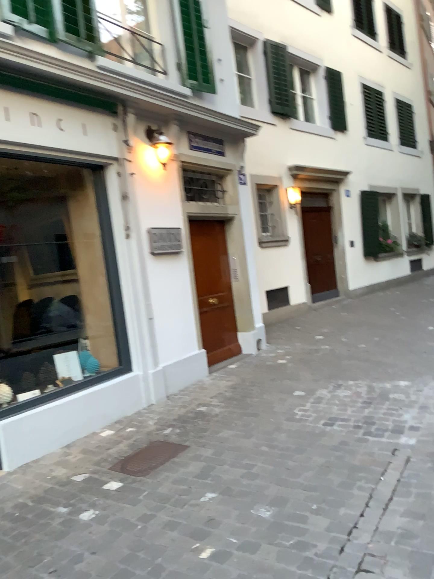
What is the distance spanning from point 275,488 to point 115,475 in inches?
44.1

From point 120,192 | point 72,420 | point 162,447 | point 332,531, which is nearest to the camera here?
point 332,531

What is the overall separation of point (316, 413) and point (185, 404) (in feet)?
4.18

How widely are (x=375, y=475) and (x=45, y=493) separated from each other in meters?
2.07

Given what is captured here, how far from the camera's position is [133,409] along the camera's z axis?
454 centimetres

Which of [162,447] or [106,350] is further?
[106,350]

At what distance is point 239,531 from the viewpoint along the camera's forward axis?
2441 mm

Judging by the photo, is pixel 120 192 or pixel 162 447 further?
pixel 120 192

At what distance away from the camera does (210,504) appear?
8.97 feet

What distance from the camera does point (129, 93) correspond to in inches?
174

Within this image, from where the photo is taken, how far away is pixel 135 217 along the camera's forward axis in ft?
15.7

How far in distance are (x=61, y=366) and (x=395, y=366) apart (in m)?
3.39

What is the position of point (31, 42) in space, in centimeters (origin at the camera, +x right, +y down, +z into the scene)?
(-144, -187, 374)

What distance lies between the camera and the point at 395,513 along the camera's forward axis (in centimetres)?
244

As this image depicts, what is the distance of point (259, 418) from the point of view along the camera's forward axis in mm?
3980

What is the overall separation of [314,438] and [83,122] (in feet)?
10.8

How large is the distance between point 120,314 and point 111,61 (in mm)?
2348

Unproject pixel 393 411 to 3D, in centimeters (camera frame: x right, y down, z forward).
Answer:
(141, 102, 382)

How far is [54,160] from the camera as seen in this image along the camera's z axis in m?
4.34

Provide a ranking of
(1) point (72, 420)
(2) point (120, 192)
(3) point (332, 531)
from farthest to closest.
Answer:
1. (2) point (120, 192)
2. (1) point (72, 420)
3. (3) point (332, 531)

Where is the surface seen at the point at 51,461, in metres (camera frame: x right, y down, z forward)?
(-1.23, 1.33, 3.60)

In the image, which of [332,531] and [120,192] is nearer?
[332,531]

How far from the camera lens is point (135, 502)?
286 centimetres
